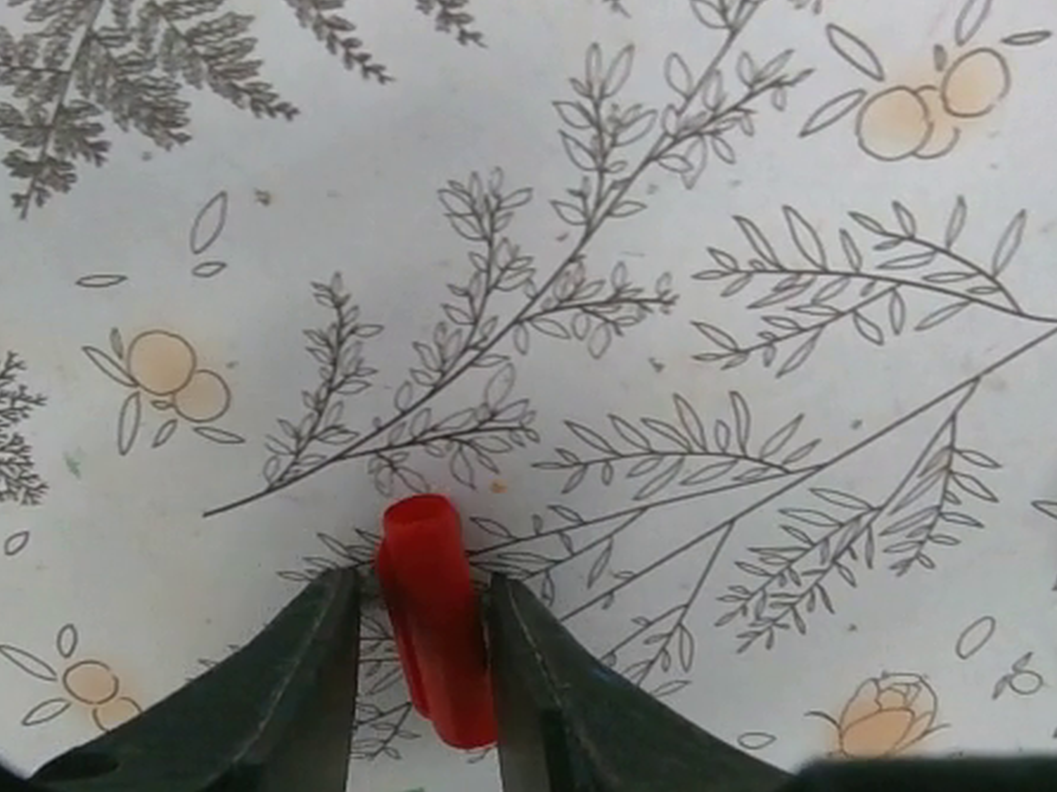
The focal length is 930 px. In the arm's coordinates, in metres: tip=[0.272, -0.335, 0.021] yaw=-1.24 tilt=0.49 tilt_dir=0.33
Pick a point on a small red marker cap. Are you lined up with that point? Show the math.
Small red marker cap: pixel (434, 620)
Going straight down, the gripper lands at: (423, 595)
Offset right in the picture ≈ 0.002 m
Offset up in the picture ≈ 0.000 m
Picture right, in the arm's axes = (cos(yaw), sin(yaw)) = (cos(-1.24), sin(-1.24)) = (0.325, -0.946)
Picture up, in the arm's axes = (-sin(yaw), cos(yaw)) = (0.946, 0.325)
Move = offset right · picture right + offset up · picture up = 0.002 · (0.325, -0.946) + 0.000 · (0.946, 0.325) = (0.001, -0.002) m
New position = tip + move = (0.272, -0.335) + (0.001, -0.002) = (0.273, -0.337) m
Distance to move = √(0.001² + (-0.002)²) = 0.002 m
Lined up (within 0.02 m)? 0.002 < 0.02, so yes
